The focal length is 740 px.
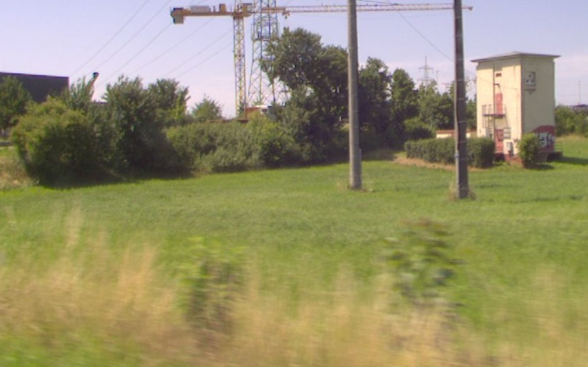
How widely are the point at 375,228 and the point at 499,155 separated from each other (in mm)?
52800

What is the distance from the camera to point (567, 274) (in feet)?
49.8

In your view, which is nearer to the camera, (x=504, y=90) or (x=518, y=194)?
(x=518, y=194)

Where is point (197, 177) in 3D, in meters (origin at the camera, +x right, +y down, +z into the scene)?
(-8.11, -0.60, 65.40)

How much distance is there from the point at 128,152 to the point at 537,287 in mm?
57201

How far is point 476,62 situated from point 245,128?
24763 mm

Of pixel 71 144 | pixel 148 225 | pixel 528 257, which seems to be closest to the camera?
pixel 528 257

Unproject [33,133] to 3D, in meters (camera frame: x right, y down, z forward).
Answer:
(-19.04, -3.59, 57.25)

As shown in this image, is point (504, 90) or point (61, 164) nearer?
point (61, 164)

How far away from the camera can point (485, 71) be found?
74393mm

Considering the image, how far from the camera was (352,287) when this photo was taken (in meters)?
14.4

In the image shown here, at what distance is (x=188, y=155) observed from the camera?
7119cm

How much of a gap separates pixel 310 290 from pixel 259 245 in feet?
24.5

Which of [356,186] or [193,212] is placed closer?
[193,212]

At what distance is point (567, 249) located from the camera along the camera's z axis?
58.8 feet

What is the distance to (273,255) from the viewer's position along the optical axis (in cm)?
1955

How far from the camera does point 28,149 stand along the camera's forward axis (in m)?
58.2

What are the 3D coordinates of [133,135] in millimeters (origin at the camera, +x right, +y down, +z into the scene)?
(-13765, -4115, 66557)

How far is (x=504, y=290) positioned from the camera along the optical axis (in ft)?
46.4

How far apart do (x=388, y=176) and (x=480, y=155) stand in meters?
11.7

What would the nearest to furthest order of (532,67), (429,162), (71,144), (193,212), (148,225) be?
(148,225), (193,212), (71,144), (532,67), (429,162)

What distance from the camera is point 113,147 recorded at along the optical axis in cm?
6293

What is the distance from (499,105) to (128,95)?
3554cm
